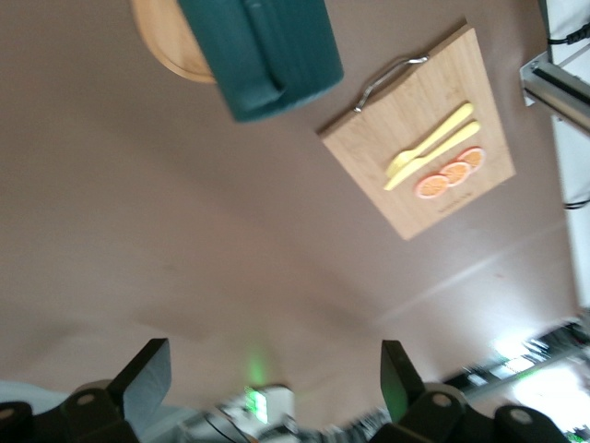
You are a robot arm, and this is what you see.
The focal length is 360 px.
<question>I need to know: is the spot at column 99, row 85 nearer the camera than the spot at column 185, row 145 is? Format: JSON</question>
<answer>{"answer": true}</answer>
